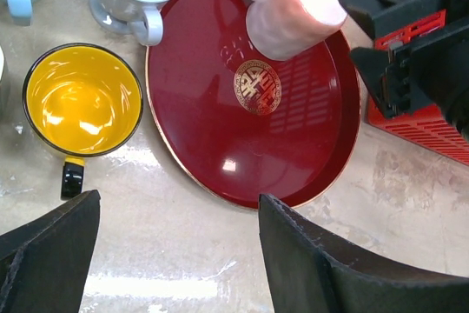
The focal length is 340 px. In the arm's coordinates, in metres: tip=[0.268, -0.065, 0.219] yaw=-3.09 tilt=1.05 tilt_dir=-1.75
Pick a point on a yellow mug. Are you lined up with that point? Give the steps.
Yellow mug: at (82, 90)
Where the gripper would land if lowered vertically: (106, 198)
Error right in the picture ≈ -0.032 m
Error up in the picture ≈ 0.097 m
Picture right, in the arm's axes = (cos(yaw), sin(yaw)) = (cos(-3.09), sin(-3.09)) = (-0.999, -0.052)
Picture up, in the arm's axes = (-sin(yaw), cos(yaw)) = (0.052, -0.999)
Move = error right × picture right + error up × picture up = -0.032 × (-0.999, -0.052) + 0.097 × (0.052, -0.999) = (0.037, -0.095) m
Target = tip + move = (0.268, -0.065) + (0.037, -0.095) = (0.305, -0.160) m
Length of the move = √(0.037² + (-0.095)²) = 0.102 m
Lined up (within 0.02 m)? 0.102 ≥ 0.02, so no
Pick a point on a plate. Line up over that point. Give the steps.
Plate: at (252, 123)
Where the gripper would land if lowered vertically: (106, 198)
Error right in the picture ≈ 0.169 m
Error up in the picture ≈ 0.090 m
Picture right, in the arm's axes = (cos(yaw), sin(yaw)) = (cos(-3.09), sin(-3.09)) = (-0.999, -0.052)
Picture up, in the arm's axes = (-sin(yaw), cos(yaw)) = (0.052, -0.999)
Move = error right × picture right + error up × picture up = 0.169 × (-0.999, -0.052) + 0.090 × (0.052, -0.999) = (-0.164, -0.099) m
Target = tip + move = (0.268, -0.065) + (-0.164, -0.099) = (0.104, -0.164) m
Length of the move = √((-0.164)² + (-0.099)²) = 0.192 m
Lined up to begin with (within 0.02 m)? 0.192 ≥ 0.02, so no
